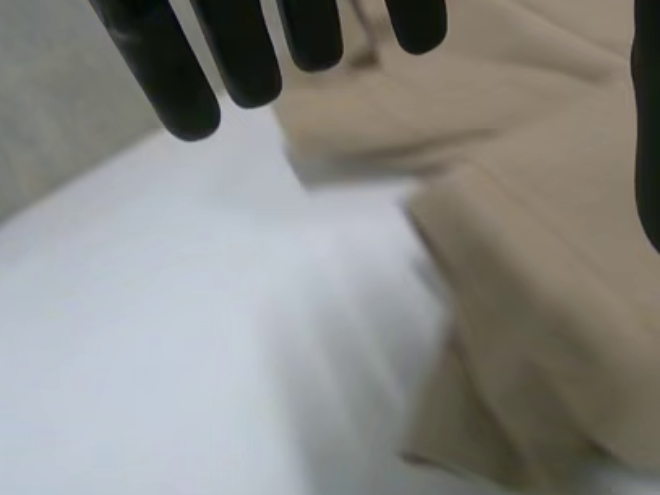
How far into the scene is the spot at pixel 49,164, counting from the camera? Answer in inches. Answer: Approx. 28.0 in.
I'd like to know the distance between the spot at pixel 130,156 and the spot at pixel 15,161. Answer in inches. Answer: Approx. 4.7 in.
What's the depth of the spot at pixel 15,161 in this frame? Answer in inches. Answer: Approx. 27.7 in.
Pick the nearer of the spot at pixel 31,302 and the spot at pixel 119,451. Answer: The spot at pixel 119,451.
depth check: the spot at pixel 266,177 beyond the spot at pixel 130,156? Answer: No.
